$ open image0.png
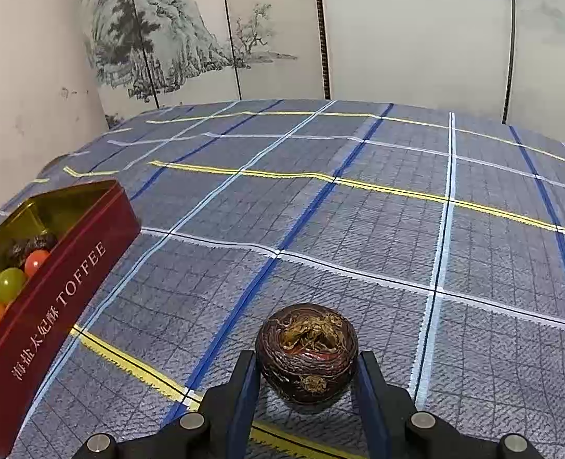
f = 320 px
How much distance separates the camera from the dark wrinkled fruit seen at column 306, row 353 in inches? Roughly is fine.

Roughly 4 in.

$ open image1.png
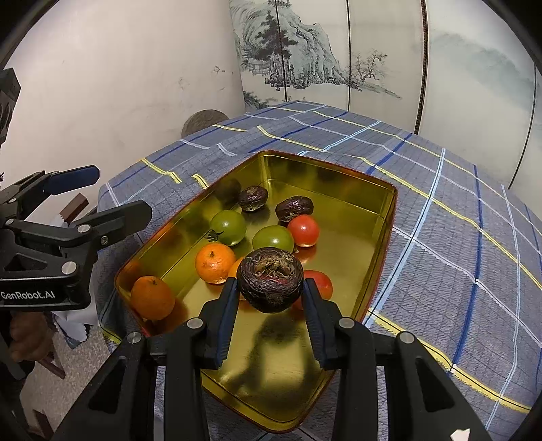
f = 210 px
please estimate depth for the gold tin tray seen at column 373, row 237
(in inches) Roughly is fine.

Roughly 8 in.

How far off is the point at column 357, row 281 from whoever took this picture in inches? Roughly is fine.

Roughly 7 in.

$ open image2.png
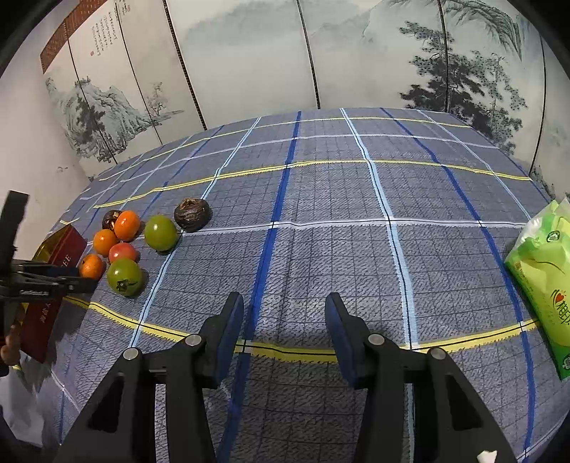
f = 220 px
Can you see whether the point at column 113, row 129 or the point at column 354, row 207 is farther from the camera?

The point at column 113, row 129.

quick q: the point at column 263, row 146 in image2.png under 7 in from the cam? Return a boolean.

False

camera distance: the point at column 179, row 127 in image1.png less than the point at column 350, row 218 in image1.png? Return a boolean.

False

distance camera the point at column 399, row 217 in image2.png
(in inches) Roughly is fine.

Roughly 7 in.

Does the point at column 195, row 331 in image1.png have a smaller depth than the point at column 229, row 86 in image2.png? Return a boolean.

True

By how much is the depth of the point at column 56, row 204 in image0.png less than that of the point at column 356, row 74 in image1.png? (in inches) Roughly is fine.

20 in.

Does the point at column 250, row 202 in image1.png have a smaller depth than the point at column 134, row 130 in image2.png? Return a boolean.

True

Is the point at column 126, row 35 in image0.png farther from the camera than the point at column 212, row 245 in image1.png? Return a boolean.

True

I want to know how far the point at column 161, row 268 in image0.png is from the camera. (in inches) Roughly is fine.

Roughly 9 in.

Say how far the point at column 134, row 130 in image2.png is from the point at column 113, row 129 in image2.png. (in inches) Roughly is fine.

Roughly 8 in.

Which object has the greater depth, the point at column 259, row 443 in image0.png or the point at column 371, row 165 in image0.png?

The point at column 371, row 165 in image0.png.

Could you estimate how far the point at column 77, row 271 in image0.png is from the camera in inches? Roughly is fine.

Roughly 8 in.

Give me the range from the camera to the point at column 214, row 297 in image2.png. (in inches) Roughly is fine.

Roughly 6 in.

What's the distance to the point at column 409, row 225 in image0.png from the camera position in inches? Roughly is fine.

Roughly 9 in.

